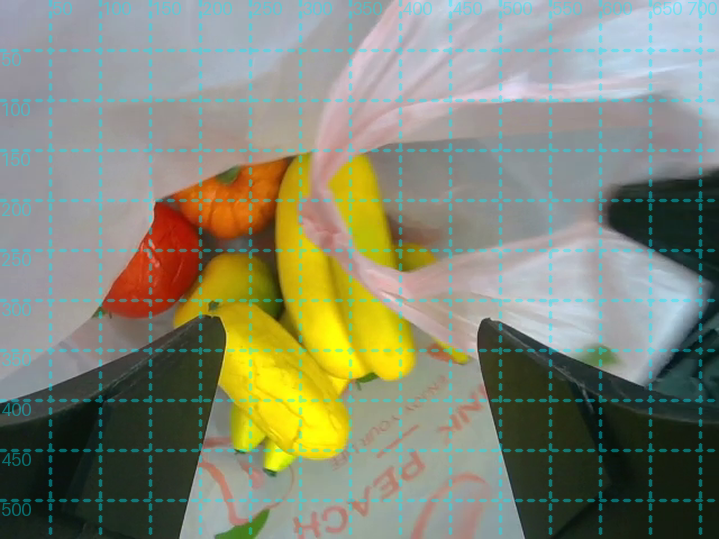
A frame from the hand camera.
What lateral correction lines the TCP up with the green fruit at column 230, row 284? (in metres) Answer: Left 0.08m
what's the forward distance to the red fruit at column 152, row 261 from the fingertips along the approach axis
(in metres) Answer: 0.10m
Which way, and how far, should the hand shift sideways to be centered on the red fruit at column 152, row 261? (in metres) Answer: Left 0.13m
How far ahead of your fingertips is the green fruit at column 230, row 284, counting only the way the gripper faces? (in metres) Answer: 0.09m
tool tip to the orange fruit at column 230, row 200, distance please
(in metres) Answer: 0.17m
